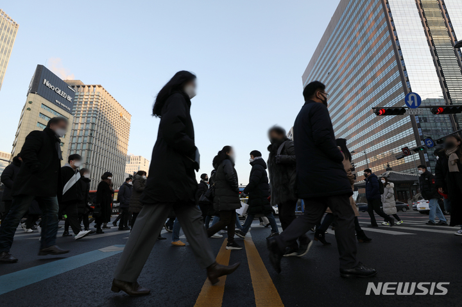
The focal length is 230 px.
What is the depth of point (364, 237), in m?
4.082
